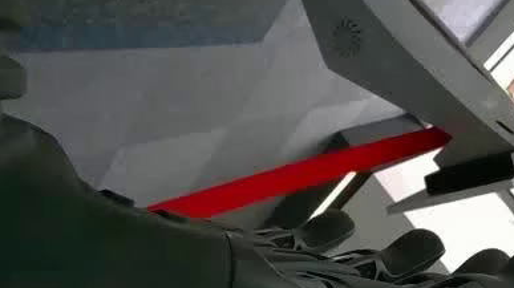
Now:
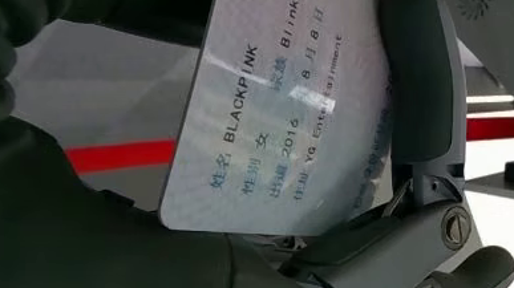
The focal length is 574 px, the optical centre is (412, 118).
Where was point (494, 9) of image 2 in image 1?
[369, 42]
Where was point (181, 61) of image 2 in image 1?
hidden
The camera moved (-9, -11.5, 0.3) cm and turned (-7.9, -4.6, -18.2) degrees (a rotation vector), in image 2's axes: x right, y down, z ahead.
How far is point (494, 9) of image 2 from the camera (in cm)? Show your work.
Same point in image 1: (369, 42)
Lens distortion: small
With the camera's turn undone = (369, 42) rotated by (7.9, 4.6, 18.2) degrees = (453, -42)
Disparity in y = -42 − 9 = -51 px
Pixels from centre = -42 − 118 = -160 px
Depth = (focal length × move down − pixels from centre × move ahead) / disparity = (574 × (-11.5) − (-160) × 0.3) / (-51) = (-6601 − (-48)) / (-51) = -6553 / (-51) = 128.5 cm
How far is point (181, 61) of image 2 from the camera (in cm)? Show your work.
Same point in image 1: hidden, so can't triangulate
Depth ≈ 230.8 cm
